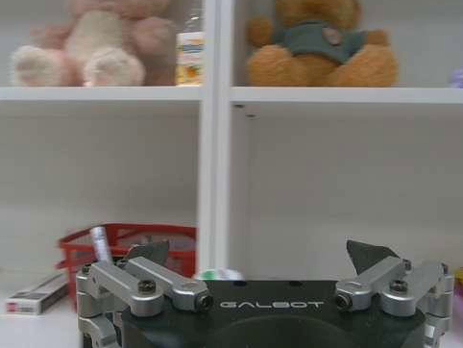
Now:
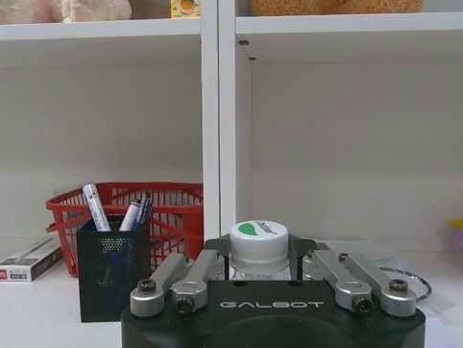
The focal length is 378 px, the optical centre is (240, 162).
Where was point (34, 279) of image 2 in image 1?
[41, 312]
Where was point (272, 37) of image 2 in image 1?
[263, 103]
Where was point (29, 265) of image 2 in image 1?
[37, 299]
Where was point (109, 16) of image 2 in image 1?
[125, 81]
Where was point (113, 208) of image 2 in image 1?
[118, 249]
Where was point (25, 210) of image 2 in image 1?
[38, 246]
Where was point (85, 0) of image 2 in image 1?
[105, 68]
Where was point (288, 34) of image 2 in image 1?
[277, 101]
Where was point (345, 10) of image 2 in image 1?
[330, 80]
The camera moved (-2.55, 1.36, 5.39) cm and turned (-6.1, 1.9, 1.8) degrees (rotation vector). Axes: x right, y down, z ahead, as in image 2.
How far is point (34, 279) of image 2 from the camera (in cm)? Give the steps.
Same point in image 1: (41, 312)
Lens distortion: small
Without the rotation = (41, 312) rotated by (6.1, -1.9, -1.8) degrees = (36, 275)
Shift in y = 275 - 279 = -4 px, too small to triangulate
Depth by eye ≈ 54.8 cm
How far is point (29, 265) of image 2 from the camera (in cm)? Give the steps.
Same point in image 1: (37, 299)
Lens distortion: small
Without the rotation = (37, 299) rotated by (6.1, -1.9, -1.8) degrees = (31, 263)
Shift in x = 31 - 29 = 2 px, too small to triangulate
Depth by eye ≈ 54.5 cm
